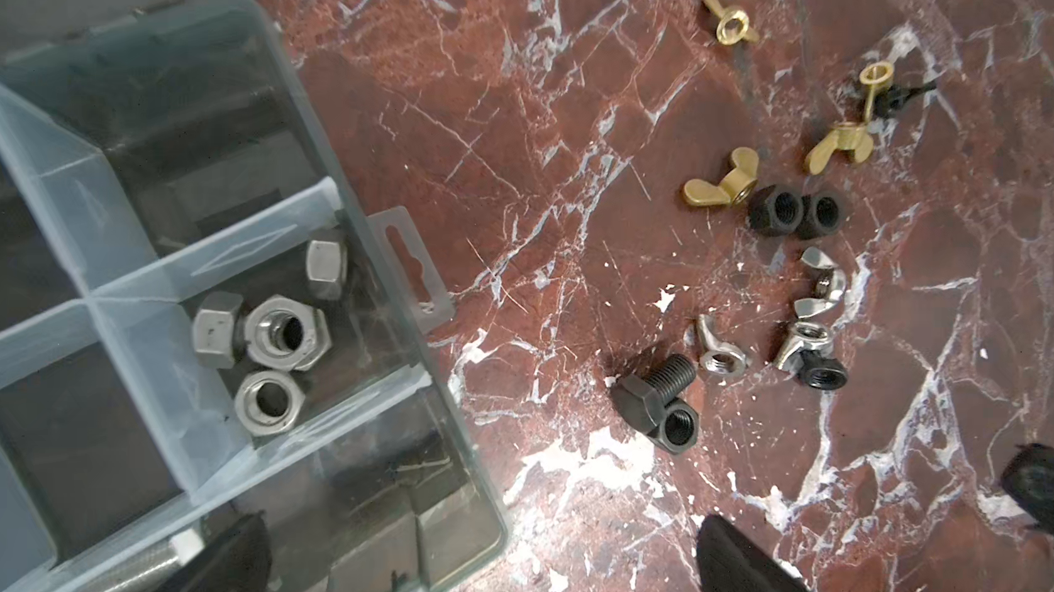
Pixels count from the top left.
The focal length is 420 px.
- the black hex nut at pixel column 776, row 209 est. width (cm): 2.9
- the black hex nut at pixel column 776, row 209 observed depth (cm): 23.8
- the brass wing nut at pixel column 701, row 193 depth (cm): 22.3
